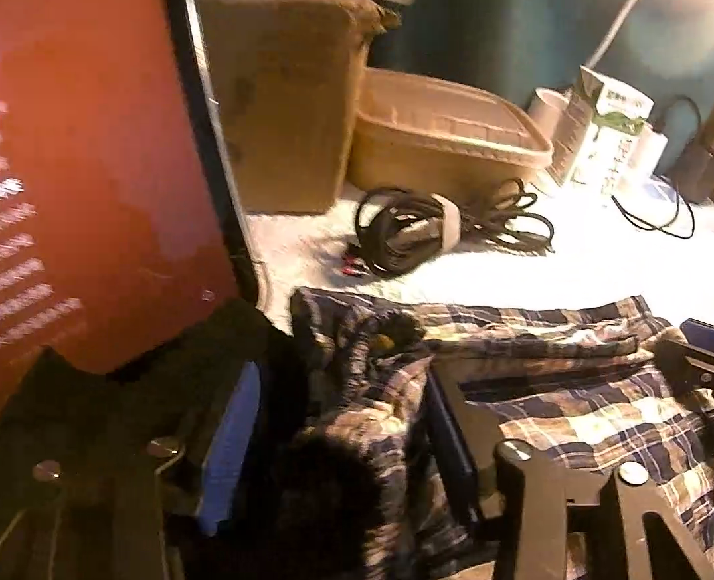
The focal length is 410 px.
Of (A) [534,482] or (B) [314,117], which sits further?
(B) [314,117]

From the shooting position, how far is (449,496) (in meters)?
0.082

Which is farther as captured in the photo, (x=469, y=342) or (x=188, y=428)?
(x=469, y=342)

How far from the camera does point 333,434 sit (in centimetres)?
9.3

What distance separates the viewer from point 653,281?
0.903 feet

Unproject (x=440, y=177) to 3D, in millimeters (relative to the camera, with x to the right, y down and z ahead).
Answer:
(57, -75, 264)

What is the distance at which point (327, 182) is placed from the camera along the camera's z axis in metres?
0.237

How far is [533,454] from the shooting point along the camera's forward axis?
0.075 metres

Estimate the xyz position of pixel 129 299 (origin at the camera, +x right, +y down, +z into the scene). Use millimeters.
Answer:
(-84, 5, 134)

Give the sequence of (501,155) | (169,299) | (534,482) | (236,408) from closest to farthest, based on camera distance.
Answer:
(534,482) → (236,408) → (169,299) → (501,155)

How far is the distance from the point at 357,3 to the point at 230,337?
0.165 metres

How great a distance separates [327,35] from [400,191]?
96mm

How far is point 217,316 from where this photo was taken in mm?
146

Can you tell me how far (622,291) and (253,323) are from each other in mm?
264

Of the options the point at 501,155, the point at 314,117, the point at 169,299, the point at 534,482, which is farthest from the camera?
the point at 501,155

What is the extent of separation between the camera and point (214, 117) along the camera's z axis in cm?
14.1

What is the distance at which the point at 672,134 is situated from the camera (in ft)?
1.045

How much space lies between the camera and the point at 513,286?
0.243 metres

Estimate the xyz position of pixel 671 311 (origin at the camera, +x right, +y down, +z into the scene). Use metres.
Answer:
(0.253, 0.021, 0.255)

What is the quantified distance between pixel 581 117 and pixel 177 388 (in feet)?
1.133

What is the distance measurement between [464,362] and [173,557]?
0.334 feet

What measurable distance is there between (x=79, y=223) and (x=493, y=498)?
0.478 ft
